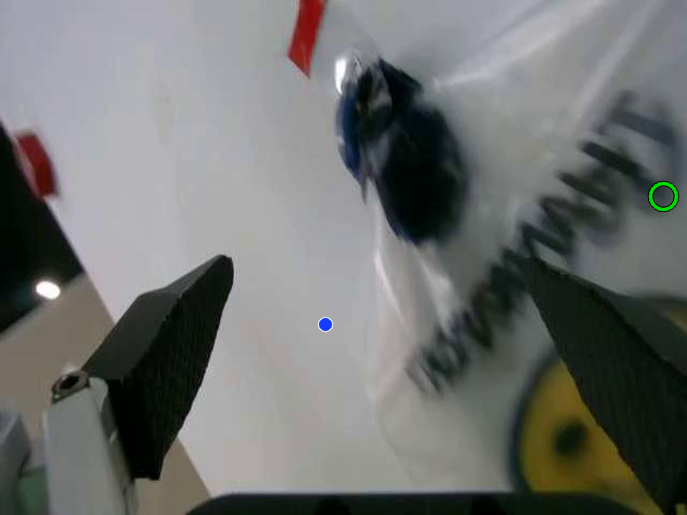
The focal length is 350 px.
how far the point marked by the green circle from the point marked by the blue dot 26.1 cm
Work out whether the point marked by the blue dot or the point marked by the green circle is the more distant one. the point marked by the blue dot
